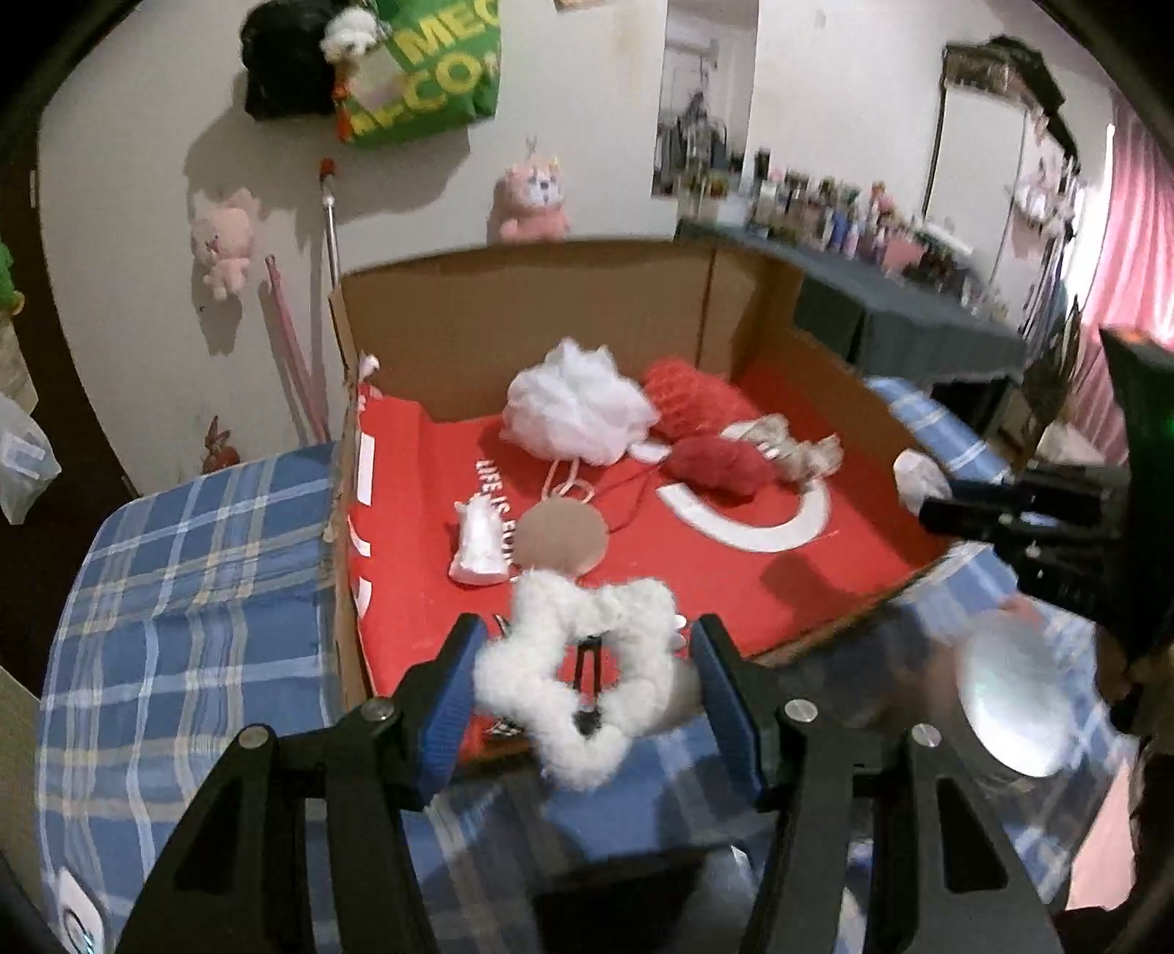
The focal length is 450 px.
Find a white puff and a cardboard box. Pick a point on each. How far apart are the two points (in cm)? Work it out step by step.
White puff: pixel (575, 411), depth: about 26.7 cm
Cardboard box: pixel (527, 322), depth: about 30.8 cm
Gap in the image plane: about 8.6 cm
Depth gap = 30.8 - 26.7 = 4.1 cm
Total distance = sqrt(gap in the image plane^2 + depth gap^2) = sqrt(8.6^2 + 4.1^2) = 9.5 cm
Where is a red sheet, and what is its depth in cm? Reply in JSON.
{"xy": [734, 579], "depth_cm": 24.9}
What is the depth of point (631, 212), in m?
1.014
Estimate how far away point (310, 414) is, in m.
1.058
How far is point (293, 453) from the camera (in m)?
0.317
